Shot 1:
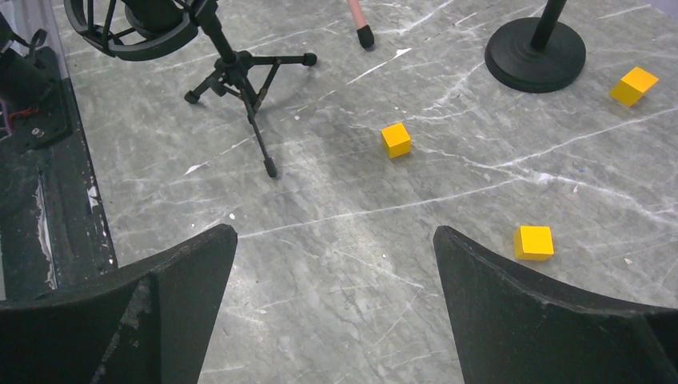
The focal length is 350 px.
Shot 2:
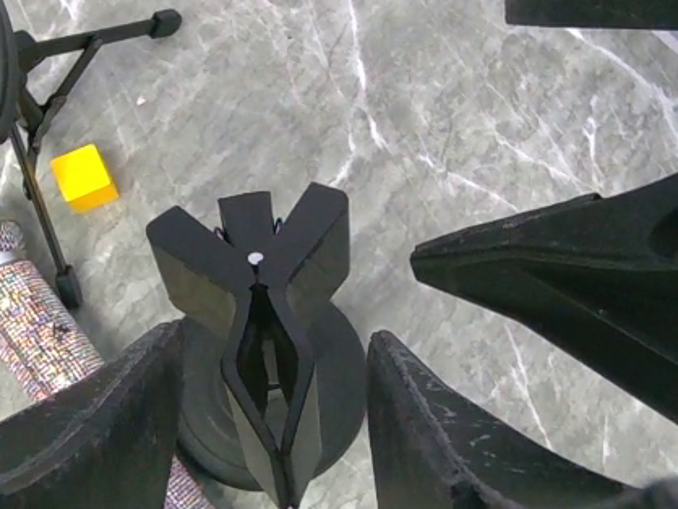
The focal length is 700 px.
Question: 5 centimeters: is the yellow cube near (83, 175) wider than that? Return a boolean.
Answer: false

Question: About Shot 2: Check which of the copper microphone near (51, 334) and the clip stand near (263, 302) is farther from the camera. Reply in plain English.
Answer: Comparing the clip stand near (263, 302) and the copper microphone near (51, 334), the more distant object is the copper microphone.

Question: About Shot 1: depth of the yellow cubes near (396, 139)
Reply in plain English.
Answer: The estimated depth of the yellow cubes near (396, 139) from the camera is 37 centimeters.

